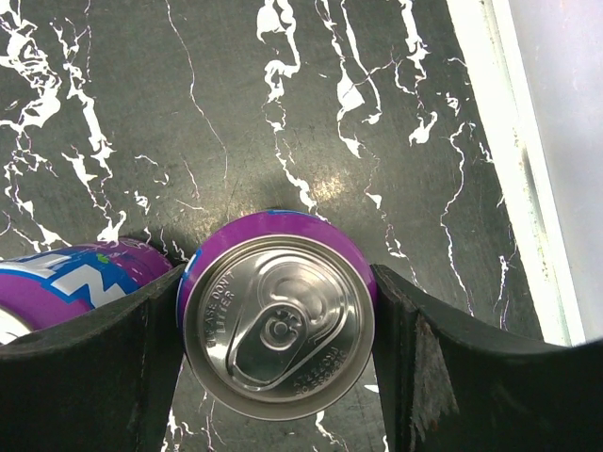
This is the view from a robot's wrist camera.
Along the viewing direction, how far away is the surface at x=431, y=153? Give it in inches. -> Roughly 8.6 in.
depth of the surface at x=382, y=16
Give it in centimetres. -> Roughly 21.2 cm.
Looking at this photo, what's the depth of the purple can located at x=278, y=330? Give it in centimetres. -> Roughly 10.8 cm.
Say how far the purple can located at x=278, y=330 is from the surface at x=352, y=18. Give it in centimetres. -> Roughly 18.6 cm.
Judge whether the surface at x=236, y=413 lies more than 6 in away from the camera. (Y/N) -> Y.
